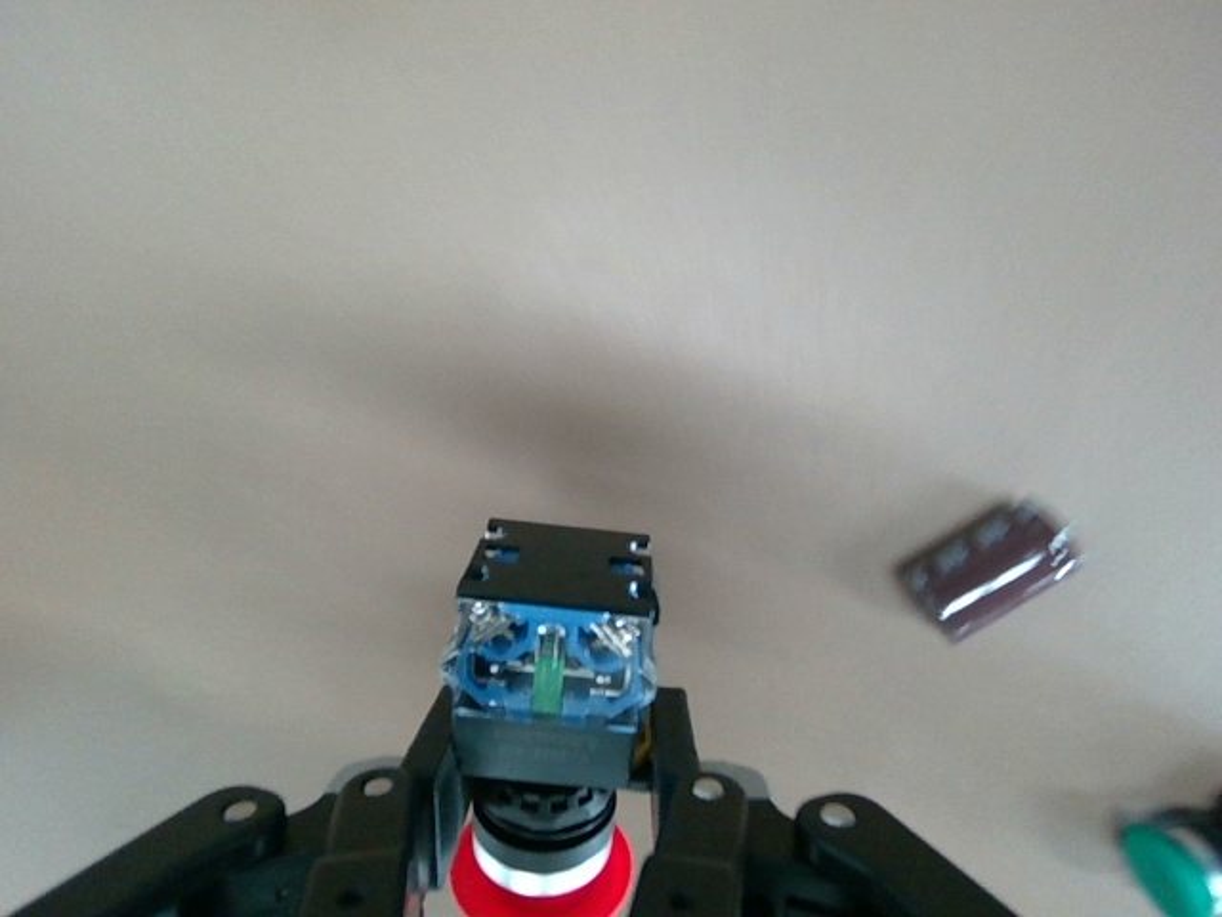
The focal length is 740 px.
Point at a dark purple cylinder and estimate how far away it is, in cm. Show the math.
Location: (988, 566)
Edge pixels: (964, 524), (1015, 607)
Span in pixels = √((1015 − 964)² + (607 − 524)²) = 97 px
Physical span ≈ 3.3 cm
Distance from the camera = focal length × physical span / span in pixels = 740 × 3.3 / 97 = 25.2 cm
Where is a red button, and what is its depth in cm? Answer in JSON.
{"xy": [554, 671], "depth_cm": 12.9}
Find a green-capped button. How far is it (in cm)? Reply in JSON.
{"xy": [1175, 858], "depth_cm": 27.2}
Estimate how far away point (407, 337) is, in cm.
26.6
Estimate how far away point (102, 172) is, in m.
0.260
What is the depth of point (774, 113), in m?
0.248
